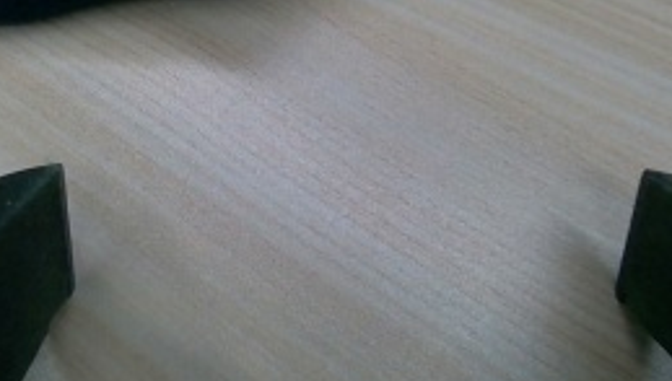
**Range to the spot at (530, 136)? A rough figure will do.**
0.12 m

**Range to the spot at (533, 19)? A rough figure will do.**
0.13 m

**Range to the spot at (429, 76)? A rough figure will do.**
0.12 m

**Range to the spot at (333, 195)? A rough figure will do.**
0.11 m

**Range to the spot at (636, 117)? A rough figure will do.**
0.12 m

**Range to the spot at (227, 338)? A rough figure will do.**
0.10 m

